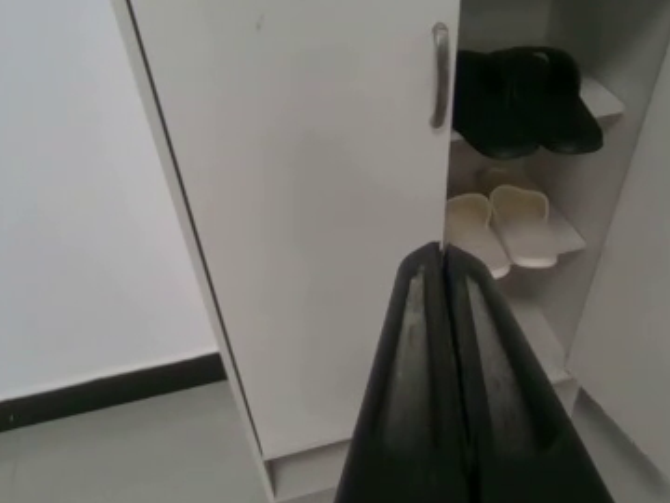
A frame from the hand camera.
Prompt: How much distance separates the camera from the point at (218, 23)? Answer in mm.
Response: 391

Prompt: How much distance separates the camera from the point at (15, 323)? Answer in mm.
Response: 818

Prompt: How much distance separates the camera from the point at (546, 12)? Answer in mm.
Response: 705

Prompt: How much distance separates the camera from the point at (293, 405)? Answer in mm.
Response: 660

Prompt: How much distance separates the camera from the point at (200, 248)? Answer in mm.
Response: 492

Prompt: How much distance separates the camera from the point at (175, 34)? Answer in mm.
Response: 388

